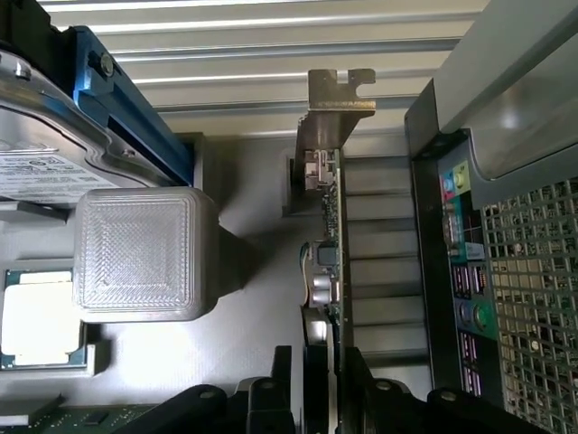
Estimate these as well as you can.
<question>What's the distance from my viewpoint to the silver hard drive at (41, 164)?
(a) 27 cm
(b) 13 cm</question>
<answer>b</answer>
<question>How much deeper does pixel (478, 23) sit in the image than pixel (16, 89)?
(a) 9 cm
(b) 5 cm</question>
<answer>b</answer>
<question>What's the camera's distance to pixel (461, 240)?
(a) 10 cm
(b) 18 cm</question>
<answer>b</answer>
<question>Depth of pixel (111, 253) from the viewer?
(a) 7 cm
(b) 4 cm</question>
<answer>a</answer>
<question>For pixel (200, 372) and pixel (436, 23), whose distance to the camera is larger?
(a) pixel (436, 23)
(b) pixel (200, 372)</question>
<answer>a</answer>
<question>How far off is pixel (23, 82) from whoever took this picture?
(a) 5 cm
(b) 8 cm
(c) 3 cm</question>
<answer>b</answer>
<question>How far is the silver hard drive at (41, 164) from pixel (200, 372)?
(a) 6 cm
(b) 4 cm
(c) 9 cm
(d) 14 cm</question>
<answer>d</answer>
